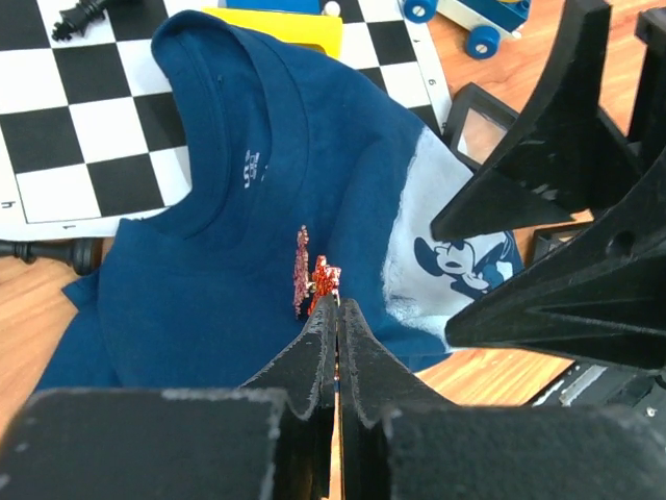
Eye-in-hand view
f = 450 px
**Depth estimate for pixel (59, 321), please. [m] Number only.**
0.260

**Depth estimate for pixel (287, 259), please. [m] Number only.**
0.263

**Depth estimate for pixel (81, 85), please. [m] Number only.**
0.279

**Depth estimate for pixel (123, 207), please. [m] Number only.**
0.277

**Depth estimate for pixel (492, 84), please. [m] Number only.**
0.396

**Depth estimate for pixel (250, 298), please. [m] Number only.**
0.261

